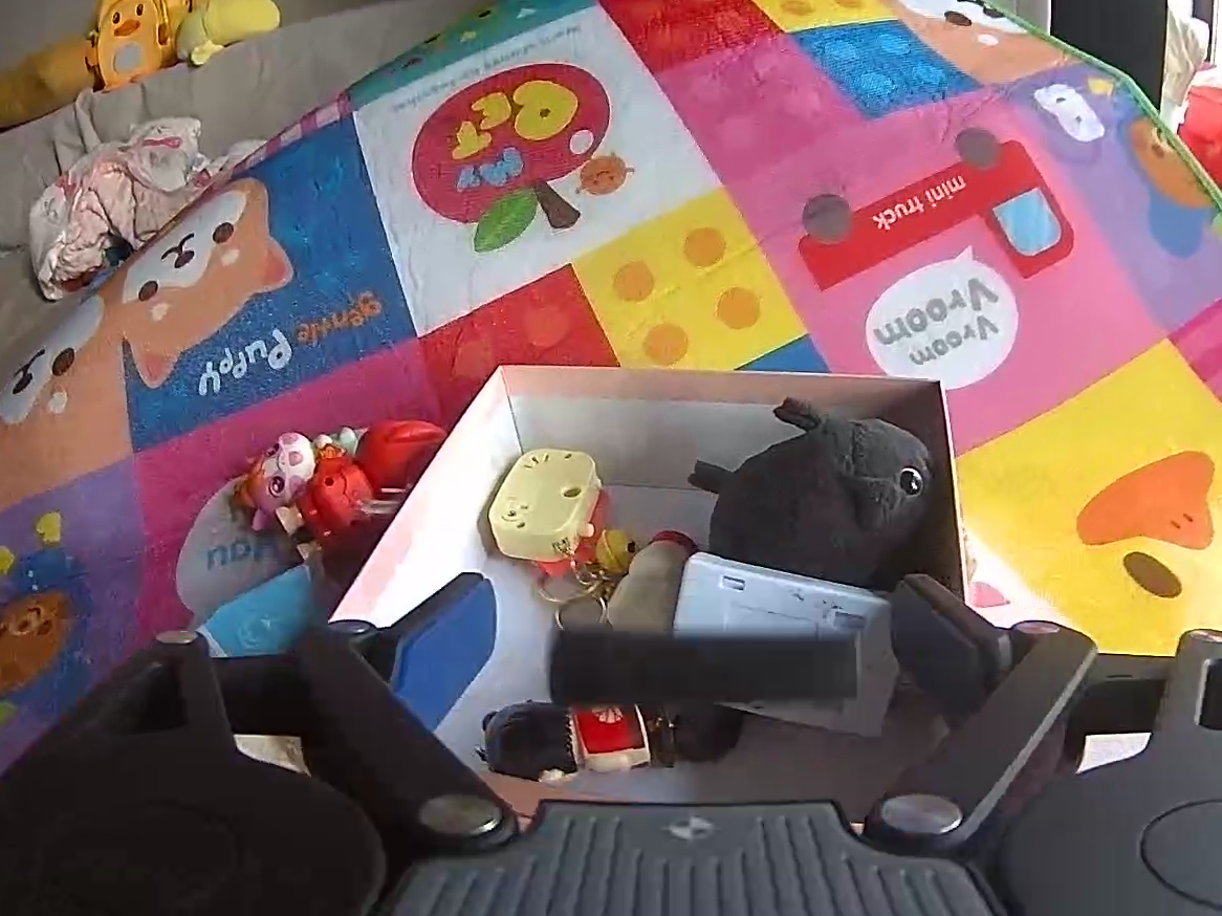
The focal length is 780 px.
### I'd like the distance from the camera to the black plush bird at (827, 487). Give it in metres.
The z-distance from the camera to the black plush bird at (827, 487) is 0.263 m.

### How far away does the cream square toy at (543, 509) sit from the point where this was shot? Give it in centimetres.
The distance between the lens and the cream square toy at (543, 509) is 33.1 cm.

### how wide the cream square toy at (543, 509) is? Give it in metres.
The real-world width of the cream square toy at (543, 509) is close to 0.046 m.

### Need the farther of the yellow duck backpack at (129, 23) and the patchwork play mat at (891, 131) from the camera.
Between the yellow duck backpack at (129, 23) and the patchwork play mat at (891, 131), the one lying at greater depth is the yellow duck backpack.

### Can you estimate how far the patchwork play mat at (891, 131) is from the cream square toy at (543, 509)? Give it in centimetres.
The Euclidean distance from the cream square toy at (543, 509) to the patchwork play mat at (891, 131) measures 30.0 cm.

